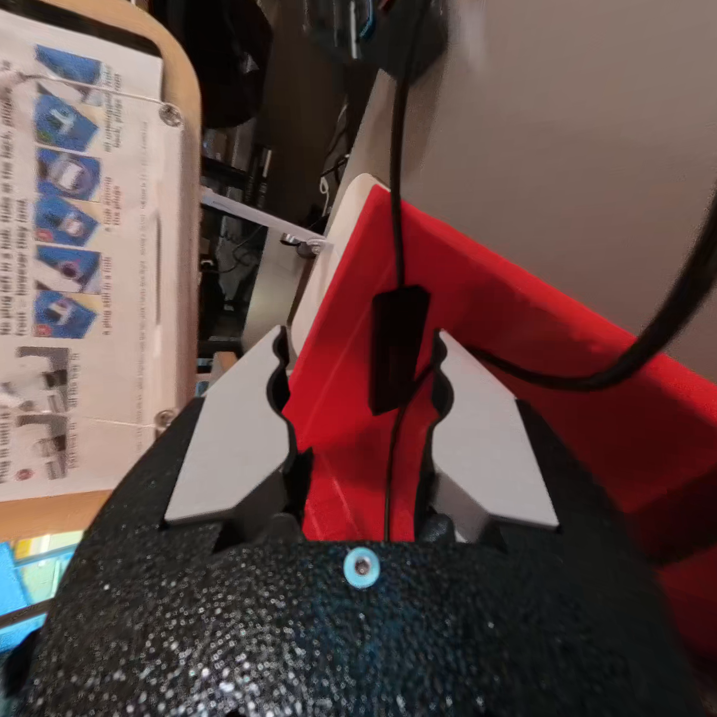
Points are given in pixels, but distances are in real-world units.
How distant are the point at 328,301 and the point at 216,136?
139.18 inches

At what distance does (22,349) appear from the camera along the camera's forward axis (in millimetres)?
180

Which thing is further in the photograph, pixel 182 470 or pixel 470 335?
pixel 470 335

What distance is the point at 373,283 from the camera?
0.160 metres

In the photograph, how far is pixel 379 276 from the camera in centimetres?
15.7

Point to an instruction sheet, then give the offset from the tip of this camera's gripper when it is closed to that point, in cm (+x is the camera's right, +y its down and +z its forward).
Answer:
[77,248], offset (-17.4, -5.3, 3.4)

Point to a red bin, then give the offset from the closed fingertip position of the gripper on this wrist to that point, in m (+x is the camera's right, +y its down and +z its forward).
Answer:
(543, 349), offset (0.091, 0.011, -0.004)

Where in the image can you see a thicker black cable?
(649,349)

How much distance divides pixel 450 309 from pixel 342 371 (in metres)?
0.079

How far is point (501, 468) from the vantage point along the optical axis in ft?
0.231

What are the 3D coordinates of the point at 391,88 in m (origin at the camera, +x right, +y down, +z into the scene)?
(0.030, -0.241, 0.268)

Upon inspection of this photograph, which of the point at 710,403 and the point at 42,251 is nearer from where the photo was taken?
the point at 710,403

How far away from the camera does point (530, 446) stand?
0.076 meters

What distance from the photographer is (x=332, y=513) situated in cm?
23.3

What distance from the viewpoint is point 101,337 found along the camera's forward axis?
0.192 m

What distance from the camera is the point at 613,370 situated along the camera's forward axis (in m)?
0.067

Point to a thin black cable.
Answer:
[396, 186]

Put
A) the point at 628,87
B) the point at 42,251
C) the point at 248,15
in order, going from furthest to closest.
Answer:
1. the point at 248,15
2. the point at 42,251
3. the point at 628,87

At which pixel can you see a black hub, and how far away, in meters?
[396, 349], 0.179 meters

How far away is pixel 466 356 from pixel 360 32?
0.869ft

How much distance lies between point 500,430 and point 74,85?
296 mm

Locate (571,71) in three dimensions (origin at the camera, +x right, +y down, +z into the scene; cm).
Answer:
(11.4, -15.4, 16.1)
